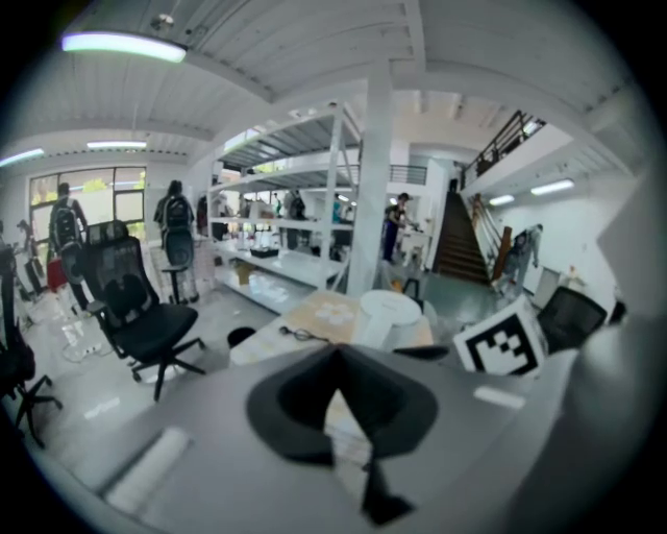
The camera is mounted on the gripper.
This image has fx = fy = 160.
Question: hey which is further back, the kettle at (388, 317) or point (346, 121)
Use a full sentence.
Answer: Looking at the kettle at (388, 317) and point (346, 121), the one further back is point (346, 121).

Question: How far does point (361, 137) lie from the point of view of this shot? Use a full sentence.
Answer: From the lens, point (361, 137) is about 1.23 metres away.

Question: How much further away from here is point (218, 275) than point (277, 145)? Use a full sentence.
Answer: The extra depth of point (218, 275) over point (277, 145) is 0.74 metres.

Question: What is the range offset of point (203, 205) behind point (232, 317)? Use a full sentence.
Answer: Taking point (232, 317) as the reference, point (203, 205) is farther away by 1.87 metres.

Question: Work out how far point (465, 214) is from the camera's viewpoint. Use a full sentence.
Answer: The picture puts point (465, 214) at a depth of 3.91 metres.

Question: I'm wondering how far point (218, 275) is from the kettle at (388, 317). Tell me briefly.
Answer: Straight-line distance, the kettle at (388, 317) to point (218, 275): 2.68 metres.

